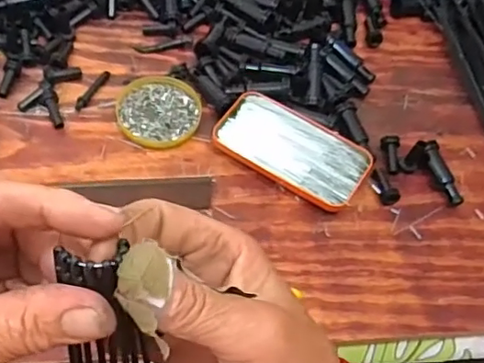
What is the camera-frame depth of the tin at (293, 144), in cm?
54.8
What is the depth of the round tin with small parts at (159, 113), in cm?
57.4
